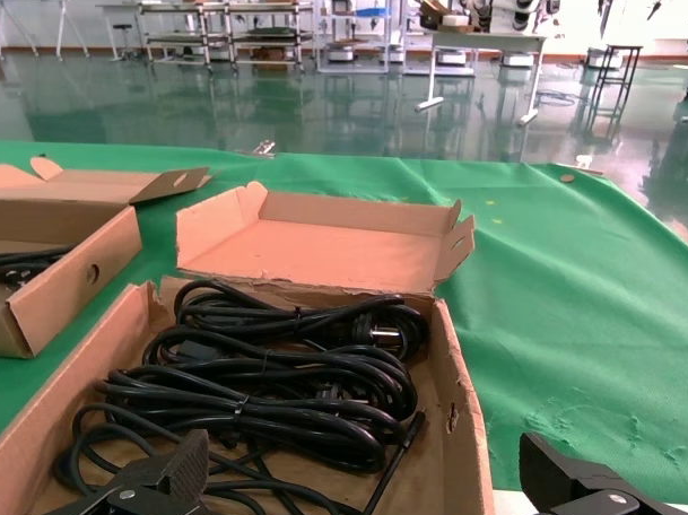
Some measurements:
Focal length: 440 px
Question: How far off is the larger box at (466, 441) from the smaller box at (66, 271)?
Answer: Roughly 33.8cm.

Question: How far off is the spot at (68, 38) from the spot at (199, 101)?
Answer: Roughly 258.1cm.

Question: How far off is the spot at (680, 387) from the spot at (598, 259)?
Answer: Roughly 17.4cm.

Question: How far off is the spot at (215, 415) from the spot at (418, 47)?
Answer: Roughly 477.7cm.

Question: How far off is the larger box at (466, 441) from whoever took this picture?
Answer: It's 23.4cm away.

